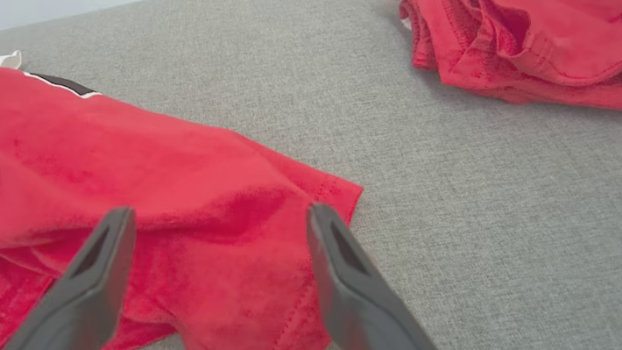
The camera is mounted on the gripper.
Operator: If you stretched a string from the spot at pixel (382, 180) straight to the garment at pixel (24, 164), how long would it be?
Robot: It's about 16.6 cm.
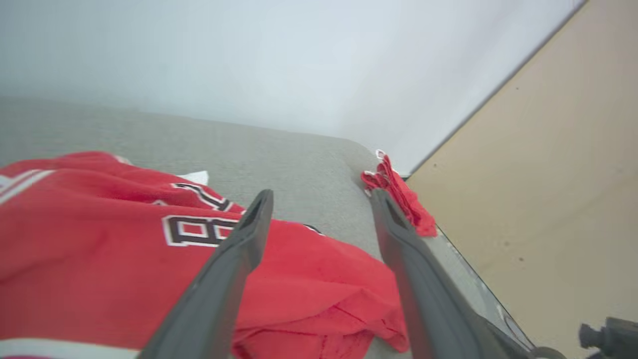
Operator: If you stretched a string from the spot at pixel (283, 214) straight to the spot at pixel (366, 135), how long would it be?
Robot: It's about 57.7 cm.
